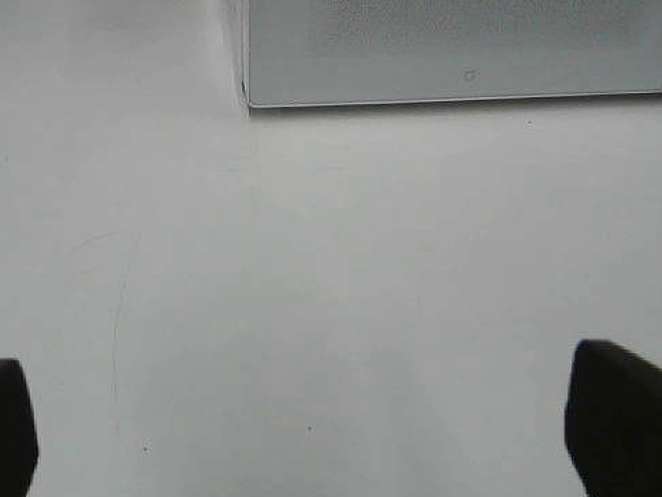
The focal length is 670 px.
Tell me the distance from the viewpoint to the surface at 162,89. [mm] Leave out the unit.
549

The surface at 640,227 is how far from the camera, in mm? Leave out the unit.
496

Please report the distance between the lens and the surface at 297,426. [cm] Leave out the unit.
37.4

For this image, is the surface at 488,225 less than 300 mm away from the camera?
No.

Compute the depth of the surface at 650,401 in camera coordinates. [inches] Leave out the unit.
3.9

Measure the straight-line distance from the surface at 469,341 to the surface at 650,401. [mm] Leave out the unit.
326

